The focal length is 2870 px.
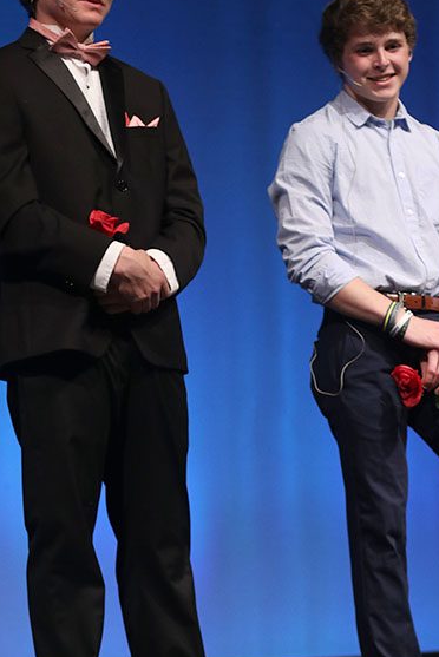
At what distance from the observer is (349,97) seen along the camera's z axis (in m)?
5.70

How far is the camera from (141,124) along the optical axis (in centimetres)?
509

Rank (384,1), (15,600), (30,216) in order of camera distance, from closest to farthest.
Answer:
(30,216) → (384,1) → (15,600)

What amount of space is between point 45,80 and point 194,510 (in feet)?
7.83

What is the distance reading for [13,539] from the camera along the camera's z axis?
6.89 metres

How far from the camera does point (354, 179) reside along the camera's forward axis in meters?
5.52

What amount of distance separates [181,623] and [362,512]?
1.78 ft

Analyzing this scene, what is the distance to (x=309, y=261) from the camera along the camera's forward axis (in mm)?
5366

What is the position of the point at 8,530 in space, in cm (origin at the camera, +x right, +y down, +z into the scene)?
(-51, 48, 689)

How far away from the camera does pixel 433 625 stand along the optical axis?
7.54 metres

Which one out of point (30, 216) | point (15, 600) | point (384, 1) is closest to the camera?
point (30, 216)

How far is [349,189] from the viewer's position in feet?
18.1

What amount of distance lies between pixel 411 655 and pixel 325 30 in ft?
4.31

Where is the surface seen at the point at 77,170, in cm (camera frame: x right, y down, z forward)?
(-24, -27, 489)

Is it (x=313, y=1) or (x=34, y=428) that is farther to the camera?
(x=313, y=1)

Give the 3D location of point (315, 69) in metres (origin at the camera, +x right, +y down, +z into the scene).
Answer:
(0.25, -0.68, 7.58)

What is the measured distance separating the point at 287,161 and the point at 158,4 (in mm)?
1844

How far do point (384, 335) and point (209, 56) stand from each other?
221 centimetres

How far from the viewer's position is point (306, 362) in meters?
7.44

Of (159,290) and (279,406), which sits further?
(279,406)

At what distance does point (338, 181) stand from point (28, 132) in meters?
0.85

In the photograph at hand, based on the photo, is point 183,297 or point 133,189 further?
point 183,297

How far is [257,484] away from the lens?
23.9 ft
